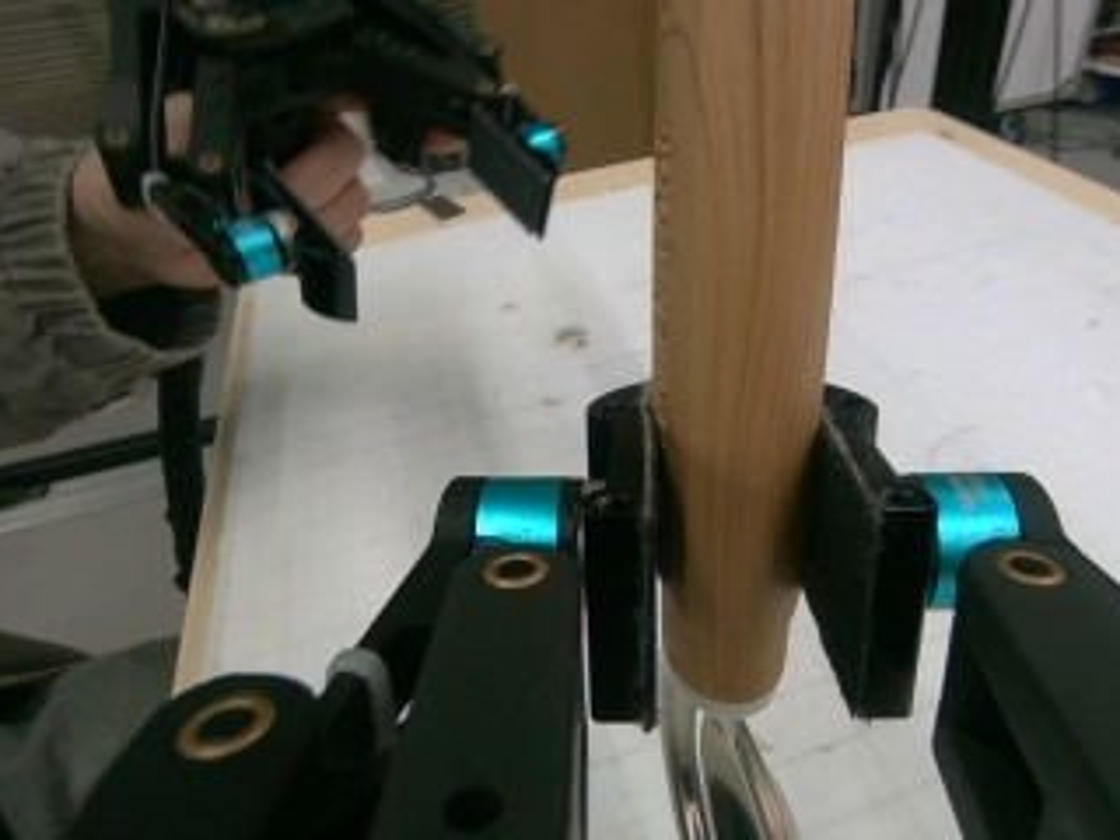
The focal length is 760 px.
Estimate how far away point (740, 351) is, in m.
0.08
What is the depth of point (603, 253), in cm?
47.7
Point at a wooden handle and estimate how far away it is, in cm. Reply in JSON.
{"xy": [754, 54], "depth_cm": 7.3}
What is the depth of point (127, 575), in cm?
117.7
